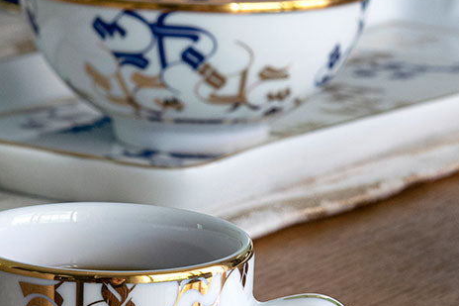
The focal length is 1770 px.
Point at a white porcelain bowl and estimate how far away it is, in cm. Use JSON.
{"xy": [196, 45], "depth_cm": 60.2}
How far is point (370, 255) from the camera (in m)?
0.555
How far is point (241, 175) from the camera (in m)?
0.591
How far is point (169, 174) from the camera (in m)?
0.565
